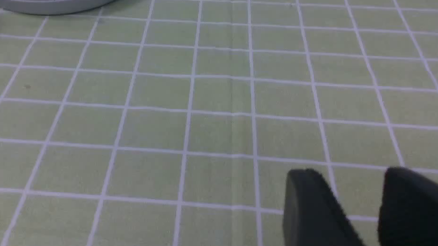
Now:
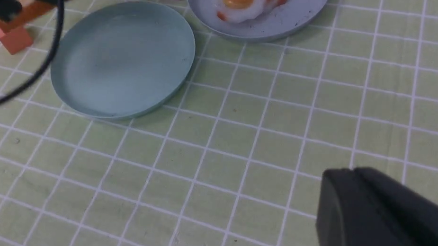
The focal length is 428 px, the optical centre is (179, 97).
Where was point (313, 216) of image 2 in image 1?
[145, 200]
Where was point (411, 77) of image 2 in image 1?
[245, 34]
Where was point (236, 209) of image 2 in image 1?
[20, 213]
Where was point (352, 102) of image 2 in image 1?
[182, 62]
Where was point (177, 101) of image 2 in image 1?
out of view
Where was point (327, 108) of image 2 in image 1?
[153, 72]
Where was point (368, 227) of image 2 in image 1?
on the gripper
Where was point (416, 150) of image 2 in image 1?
[264, 102]
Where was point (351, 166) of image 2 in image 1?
[188, 130]
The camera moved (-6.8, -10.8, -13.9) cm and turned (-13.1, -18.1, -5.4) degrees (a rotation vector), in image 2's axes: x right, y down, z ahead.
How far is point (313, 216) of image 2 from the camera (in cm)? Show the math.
In image 1: (145, 200)
Lens distortion: small
With the camera's turn undone = (145, 200) rotated by (13.1, 18.1, 5.4) degrees = (277, 104)
Shift in y = 104 − 216 = -112 px
Pixels from centre = 104 − 97 = 7 px
Depth = (focal length × move down − pixels from centre × move ahead) / shift = (428 × (-10.8) − 7 × (-13.9)) / (-112) = (-4622.4 − (-97.3)) / (-112) = -4525.1 / (-112) = 40.4 cm
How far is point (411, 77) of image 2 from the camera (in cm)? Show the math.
In image 1: (245, 34)
Lens distortion: small
With the camera's turn undone = (245, 34) rotated by (13.1, 18.1, 5.4) degrees = (418, -71)
Shift in y = -71 − 77 = -148 px
Pixels from centre = -71 − 97 = -168 px
Depth = (focal length × move down − pixels from centre × move ahead) / shift = (428 × (-10.8) − (-168) × (-13.9)) / (-148) = (-4622.4 − 2335.2) / (-148) = -6957.6 / (-148) = 47.0 cm
